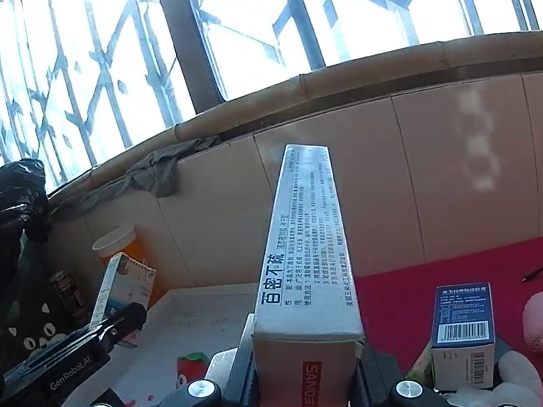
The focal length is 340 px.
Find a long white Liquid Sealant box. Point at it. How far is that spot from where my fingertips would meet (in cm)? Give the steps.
Where the fingertips would meet: pixel (304, 339), depth ≈ 12.9 cm
Long white Liquid Sealant box: pixel (307, 321), depth ≈ 8.7 cm
Ahead = object depth − fingertip depth = 8.7 − 12.9 = -4.2 cm
Right of the fingertips ≈ 0.0 cm
Down from the fingertips ≈ -1.7 cm
Total distance = √(ahead² + right² + down²) = √((-4.2)² + 0.0² + (-1.7)²) = 4.5 cm
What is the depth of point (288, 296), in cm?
9.5
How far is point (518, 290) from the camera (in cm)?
36.6
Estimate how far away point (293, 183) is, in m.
0.16
